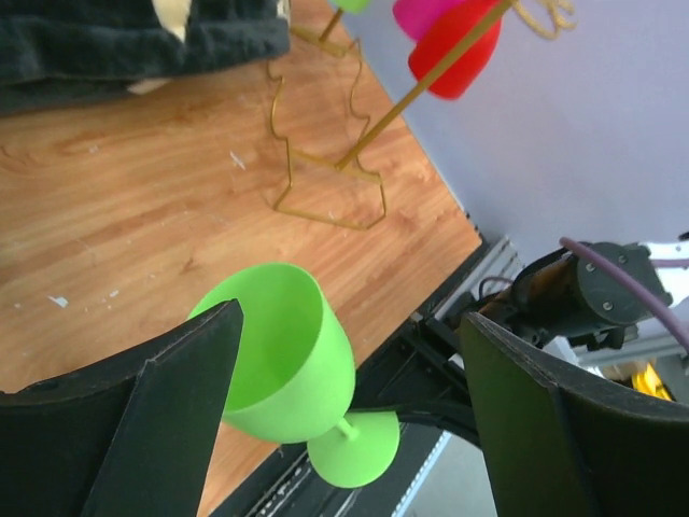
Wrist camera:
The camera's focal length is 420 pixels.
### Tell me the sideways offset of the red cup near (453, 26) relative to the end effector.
From here, 0.106 meters to the right.

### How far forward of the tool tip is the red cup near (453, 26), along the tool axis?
About 0.424 meters, forward only.

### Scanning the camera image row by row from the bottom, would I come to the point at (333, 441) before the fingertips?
Yes.

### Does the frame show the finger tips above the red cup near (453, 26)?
No.

